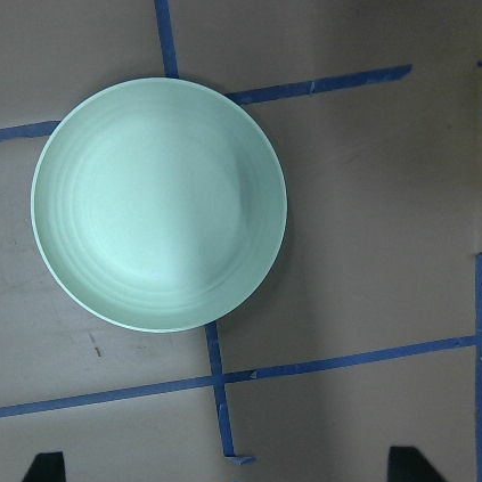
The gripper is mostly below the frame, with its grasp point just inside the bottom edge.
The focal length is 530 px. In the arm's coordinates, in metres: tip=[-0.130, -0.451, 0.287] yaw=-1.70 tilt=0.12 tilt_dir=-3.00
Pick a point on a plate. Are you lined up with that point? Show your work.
Plate: at (157, 204)
Going straight down, the gripper lands at: (187, 265)
Error right in the image ≈ -0.024 m
Error up in the image ≈ 0.052 m
Image right, in the arm's axes = (cos(yaw), sin(yaw)) = (cos(-1.70), sin(-1.70)) = (-0.129, -0.992)
Image up, in the arm's axes = (-sin(yaw), cos(yaw)) = (0.992, -0.129)
Move = error right × image right + error up × image up = -0.024 × (-0.129, -0.992) + 0.052 × (0.992, -0.129) = (0.055, 0.017) m
Goal = tip + move = (-0.130, -0.451) + (0.055, 0.017) = (-0.075, -0.434) m
Length of the move = √(0.055² + 0.017²) = 0.058 m
Lined up (within 0.02 m)? 0.058 ≥ 0.02, so no
